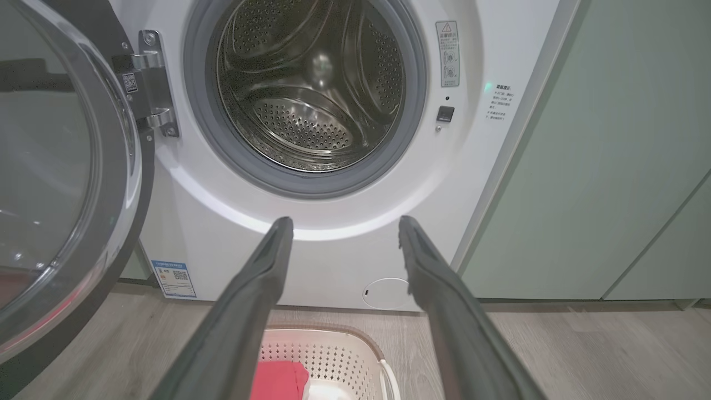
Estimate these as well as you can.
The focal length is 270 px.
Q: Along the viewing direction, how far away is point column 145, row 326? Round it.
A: roughly 57 cm
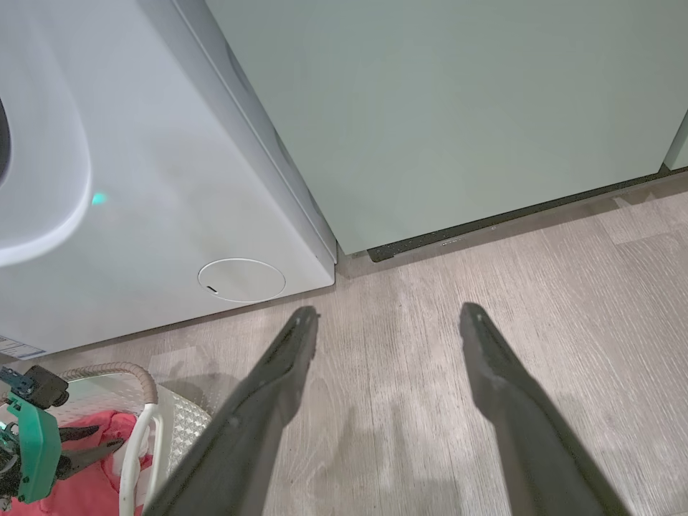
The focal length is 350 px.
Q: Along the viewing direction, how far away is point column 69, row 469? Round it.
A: roughly 36 cm
